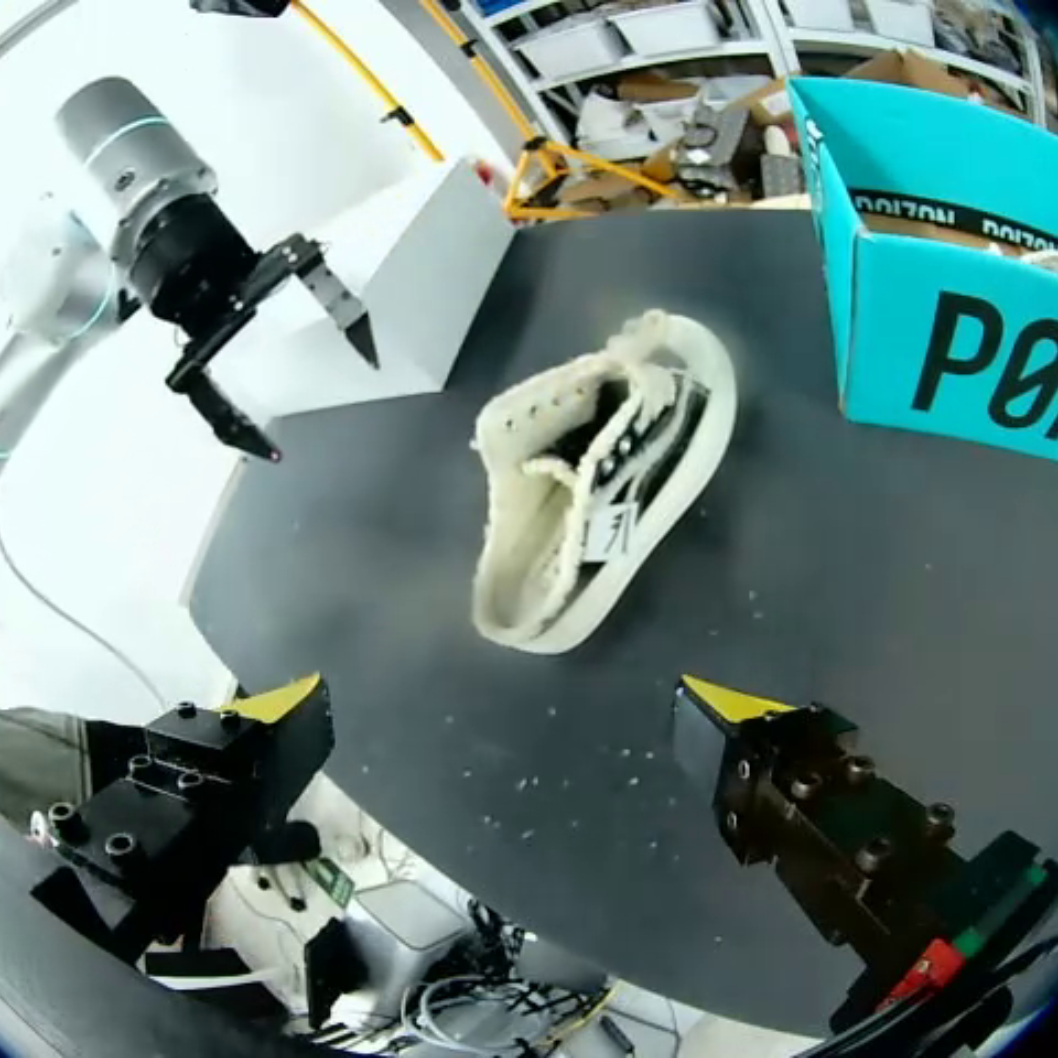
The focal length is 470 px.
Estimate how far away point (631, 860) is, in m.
0.220
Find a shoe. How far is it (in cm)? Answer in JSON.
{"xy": [602, 446], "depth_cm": 23.4}
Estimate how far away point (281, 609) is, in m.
0.481
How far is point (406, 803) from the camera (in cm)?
30.9
